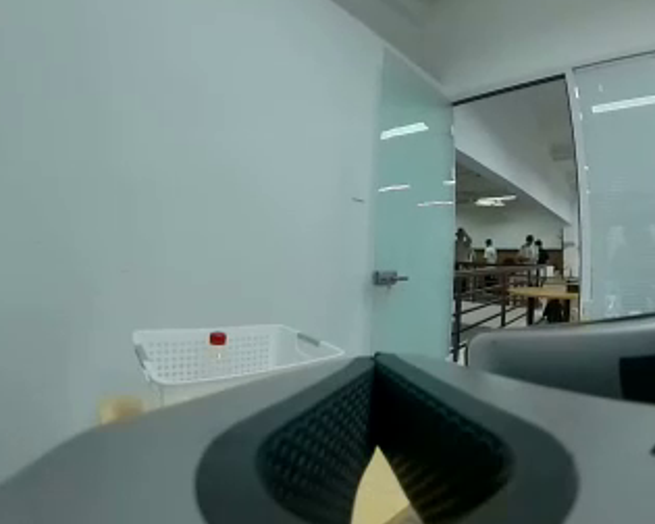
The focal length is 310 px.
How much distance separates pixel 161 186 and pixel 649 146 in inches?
92.66

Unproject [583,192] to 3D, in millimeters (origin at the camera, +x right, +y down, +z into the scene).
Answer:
(1459, -350, 1414)

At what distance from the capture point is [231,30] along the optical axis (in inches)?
41.29

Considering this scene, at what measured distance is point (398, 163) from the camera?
165.0 cm

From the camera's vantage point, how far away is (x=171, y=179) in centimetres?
101.9

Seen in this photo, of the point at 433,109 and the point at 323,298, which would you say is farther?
the point at 433,109

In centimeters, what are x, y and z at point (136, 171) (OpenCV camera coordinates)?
(-63.4, -27.2, 94.2)

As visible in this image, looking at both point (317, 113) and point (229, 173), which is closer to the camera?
point (229, 173)

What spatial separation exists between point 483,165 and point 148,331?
3012 millimetres

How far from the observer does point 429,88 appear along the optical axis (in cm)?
180.2

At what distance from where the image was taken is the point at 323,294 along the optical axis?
1.488 meters

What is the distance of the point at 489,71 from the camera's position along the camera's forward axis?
5.734ft

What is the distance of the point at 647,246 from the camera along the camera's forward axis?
3.898 feet

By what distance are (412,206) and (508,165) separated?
2.146 m

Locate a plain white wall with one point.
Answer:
[127, 146]

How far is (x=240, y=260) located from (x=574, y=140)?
6.341ft

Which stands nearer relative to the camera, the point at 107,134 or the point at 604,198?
the point at 107,134

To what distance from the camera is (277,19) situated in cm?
115.9
